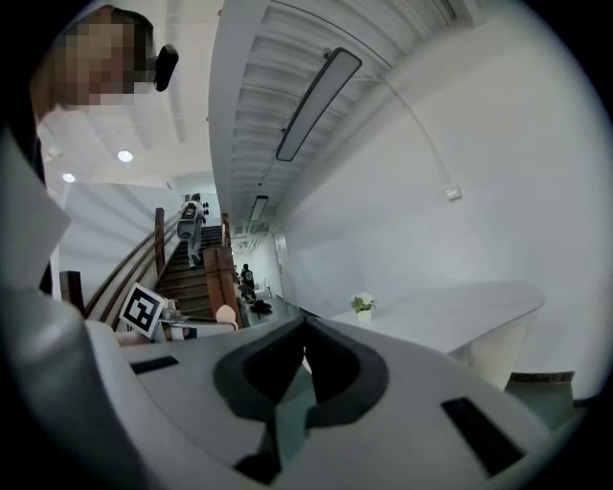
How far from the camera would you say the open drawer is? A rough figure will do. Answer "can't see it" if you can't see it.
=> can't see it
